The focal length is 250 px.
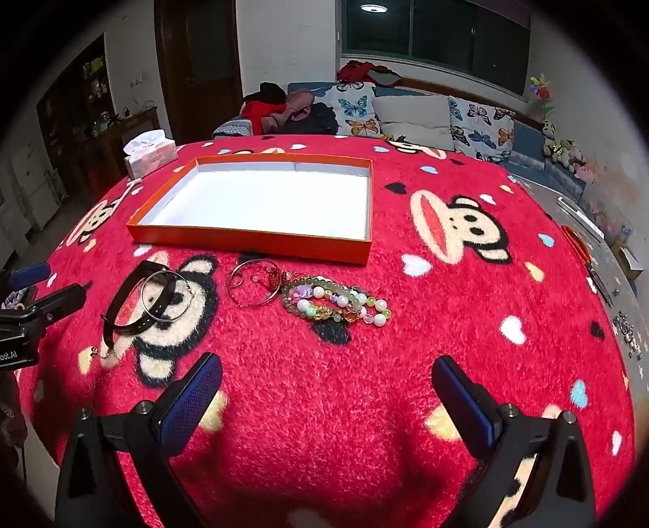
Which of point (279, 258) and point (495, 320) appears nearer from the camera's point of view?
point (495, 320)

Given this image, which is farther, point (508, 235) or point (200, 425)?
point (508, 235)

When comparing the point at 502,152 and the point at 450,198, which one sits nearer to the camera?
the point at 450,198

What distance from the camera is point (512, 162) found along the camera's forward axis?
57.23 inches

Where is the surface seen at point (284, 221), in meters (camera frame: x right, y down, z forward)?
(-0.046, -0.067, 0.276)

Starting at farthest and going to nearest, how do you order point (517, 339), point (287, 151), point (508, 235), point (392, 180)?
1. point (287, 151)
2. point (392, 180)
3. point (508, 235)
4. point (517, 339)

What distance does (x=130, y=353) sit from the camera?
165 mm

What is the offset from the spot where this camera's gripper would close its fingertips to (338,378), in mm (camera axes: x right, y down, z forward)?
(8, 30, 32)

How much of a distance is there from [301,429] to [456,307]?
6.39 inches

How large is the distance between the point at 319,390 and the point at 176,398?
107 mm

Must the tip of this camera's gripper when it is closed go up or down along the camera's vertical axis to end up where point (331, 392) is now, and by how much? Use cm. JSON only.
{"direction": "down", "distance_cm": 3.8}

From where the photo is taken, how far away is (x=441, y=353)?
170mm

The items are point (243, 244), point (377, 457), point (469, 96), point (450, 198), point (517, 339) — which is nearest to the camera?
point (377, 457)

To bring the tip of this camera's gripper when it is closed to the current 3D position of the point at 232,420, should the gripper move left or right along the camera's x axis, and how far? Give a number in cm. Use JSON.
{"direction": "left", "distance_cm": 6.3}

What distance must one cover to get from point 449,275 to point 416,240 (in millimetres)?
57

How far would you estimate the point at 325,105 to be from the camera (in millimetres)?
1347

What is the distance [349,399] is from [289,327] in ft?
0.234

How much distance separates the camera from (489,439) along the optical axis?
0.054 metres

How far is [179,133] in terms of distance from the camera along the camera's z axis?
192.5 centimetres

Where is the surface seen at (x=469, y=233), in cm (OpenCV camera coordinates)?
(17.9, -5.9, 27.1)

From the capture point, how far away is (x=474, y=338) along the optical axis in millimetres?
177

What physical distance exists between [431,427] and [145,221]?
0.394 meters

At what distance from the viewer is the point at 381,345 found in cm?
18.0

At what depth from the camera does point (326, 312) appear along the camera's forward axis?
193 mm

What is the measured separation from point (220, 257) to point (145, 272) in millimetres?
92

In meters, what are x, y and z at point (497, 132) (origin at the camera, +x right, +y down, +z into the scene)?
(1.298, -1.120, 1.296)

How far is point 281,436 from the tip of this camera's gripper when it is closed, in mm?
69
